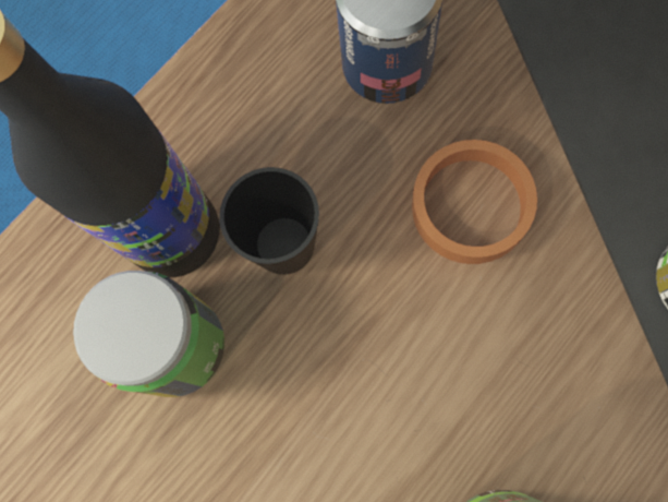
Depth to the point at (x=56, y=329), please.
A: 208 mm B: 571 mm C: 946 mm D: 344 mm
B
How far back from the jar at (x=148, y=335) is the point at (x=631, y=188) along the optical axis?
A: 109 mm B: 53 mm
A
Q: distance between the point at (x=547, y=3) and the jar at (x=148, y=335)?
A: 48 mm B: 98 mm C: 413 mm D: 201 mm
C
